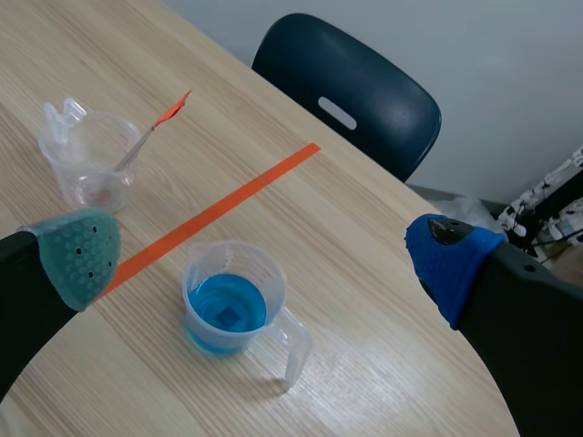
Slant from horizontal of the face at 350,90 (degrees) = 69
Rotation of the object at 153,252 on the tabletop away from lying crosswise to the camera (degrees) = 50
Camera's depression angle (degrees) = 49
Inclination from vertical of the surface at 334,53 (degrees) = 47
